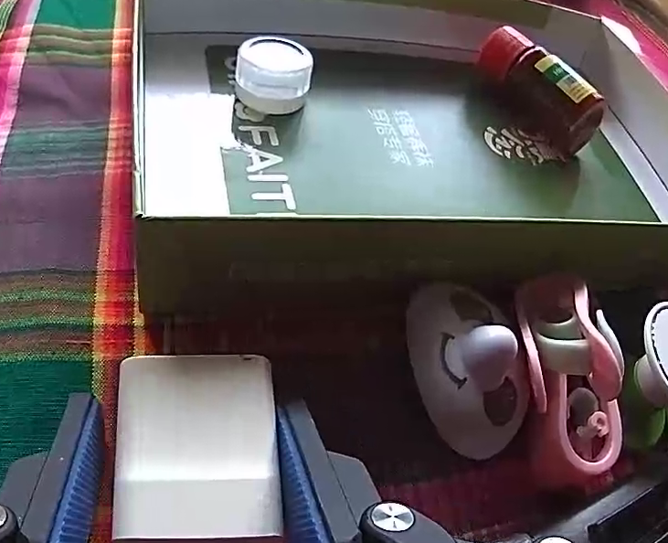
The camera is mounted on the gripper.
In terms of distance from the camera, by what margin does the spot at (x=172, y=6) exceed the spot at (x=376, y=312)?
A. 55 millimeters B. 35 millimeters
A.
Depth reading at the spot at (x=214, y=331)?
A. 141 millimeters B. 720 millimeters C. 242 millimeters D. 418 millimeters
A.
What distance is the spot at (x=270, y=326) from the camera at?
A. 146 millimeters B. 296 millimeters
A.
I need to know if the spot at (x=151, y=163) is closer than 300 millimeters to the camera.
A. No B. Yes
B.
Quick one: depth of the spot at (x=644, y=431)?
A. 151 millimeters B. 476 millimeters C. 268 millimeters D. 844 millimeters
A.
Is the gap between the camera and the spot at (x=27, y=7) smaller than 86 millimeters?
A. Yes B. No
B.
